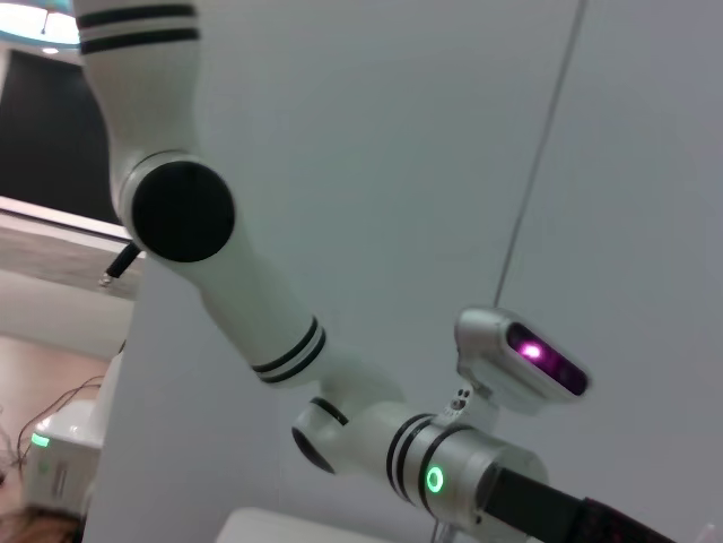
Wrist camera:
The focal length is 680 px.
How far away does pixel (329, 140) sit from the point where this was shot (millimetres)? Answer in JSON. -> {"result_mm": 730}
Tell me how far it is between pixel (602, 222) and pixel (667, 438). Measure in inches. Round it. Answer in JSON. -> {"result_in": 10}
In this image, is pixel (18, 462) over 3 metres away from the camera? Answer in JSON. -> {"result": false}
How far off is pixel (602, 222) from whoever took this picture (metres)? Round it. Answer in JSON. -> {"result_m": 0.73}
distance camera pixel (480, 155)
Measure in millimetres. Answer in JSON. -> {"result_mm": 729}
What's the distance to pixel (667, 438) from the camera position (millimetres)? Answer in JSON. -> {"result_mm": 752}
